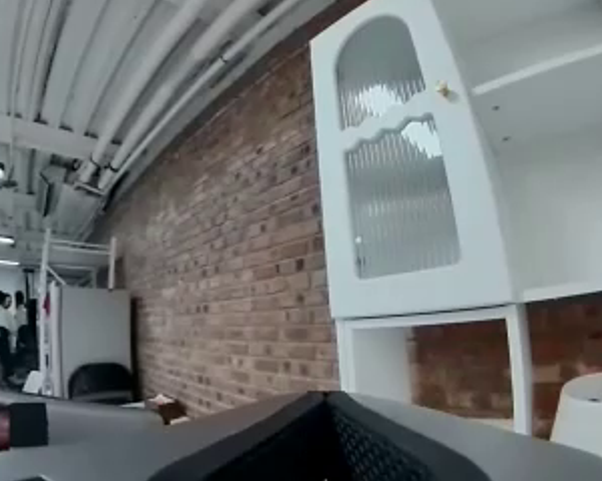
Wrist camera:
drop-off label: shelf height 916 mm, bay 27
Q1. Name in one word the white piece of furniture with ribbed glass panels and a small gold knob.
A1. cabinet

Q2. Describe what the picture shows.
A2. An indoor space with a long brick wall, a white glass-fronted cabinet on the right, exposed pipes along a white ceiling, and a dark gripper at the bottom edge.

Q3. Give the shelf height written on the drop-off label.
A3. 916 mm

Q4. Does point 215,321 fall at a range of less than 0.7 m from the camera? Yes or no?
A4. No.

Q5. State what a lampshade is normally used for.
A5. softening a lamp's light

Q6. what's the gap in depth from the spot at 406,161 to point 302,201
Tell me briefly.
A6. Approximately 0.606 m.

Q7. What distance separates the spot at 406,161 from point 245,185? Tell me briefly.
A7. About 0.963 m apart.

